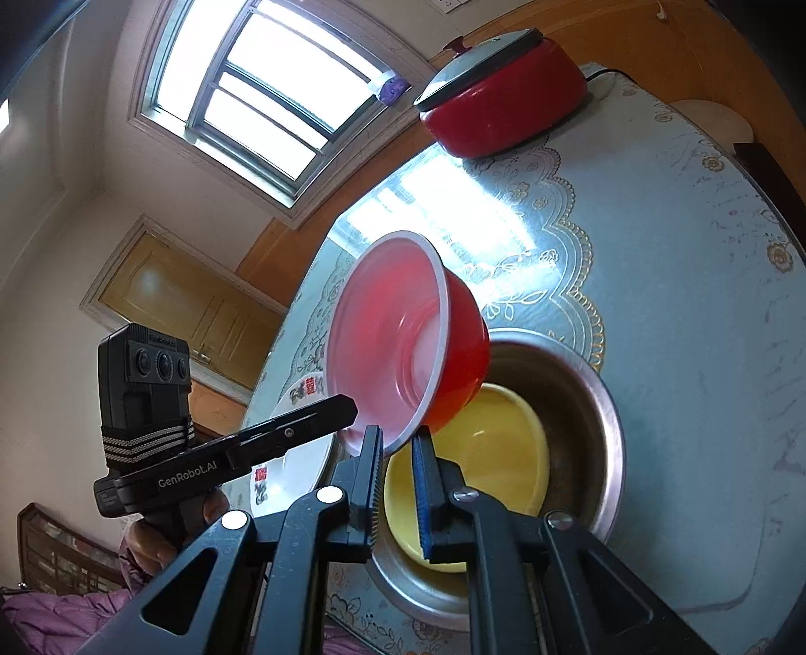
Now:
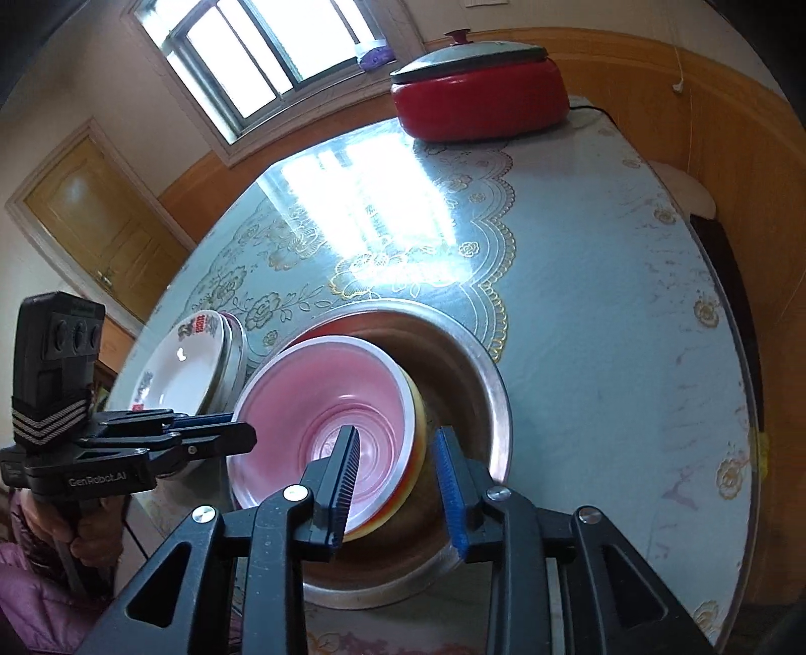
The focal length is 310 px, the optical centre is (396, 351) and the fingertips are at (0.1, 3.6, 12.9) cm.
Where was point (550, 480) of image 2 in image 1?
[665, 478]
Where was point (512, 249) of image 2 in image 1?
[588, 246]
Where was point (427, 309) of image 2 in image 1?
[523, 333]
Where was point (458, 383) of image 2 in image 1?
[571, 401]
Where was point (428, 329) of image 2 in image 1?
[529, 353]
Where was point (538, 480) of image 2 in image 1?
[653, 480]
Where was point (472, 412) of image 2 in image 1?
[583, 426]
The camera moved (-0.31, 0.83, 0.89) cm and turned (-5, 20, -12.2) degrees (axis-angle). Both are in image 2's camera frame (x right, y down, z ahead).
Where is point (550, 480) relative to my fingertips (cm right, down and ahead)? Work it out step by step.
Match in image 1: (665, 478)
Lens distortion: too large to triangulate
Estimated depth ≈ 15.1 cm
Right of the camera ≈ 8.9 cm
Down from the camera ≈ 7.4 cm
From the fingertips = (right, down, depth) - fingertips = (8.9, 7.4, 15.1) - (0.1, 3.6, 12.9) = (8.8, 3.8, 2.2) cm
Would closing now pinch that exact spot? no
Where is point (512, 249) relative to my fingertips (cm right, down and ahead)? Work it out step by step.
Match in image 1: (588, 246)
Lens distortion: too large to triangulate
Estimated depth ≈ 25.5 cm
Right of the camera ≈ 10.5 cm
Down from the camera ≈ -9.2 cm
From the fingertips = (right, down, depth) - fingertips = (10.5, -9.2, 25.5) - (0.1, 3.6, 12.9) = (10.4, -12.8, 12.6) cm
Would closing now pinch that exact spot? no
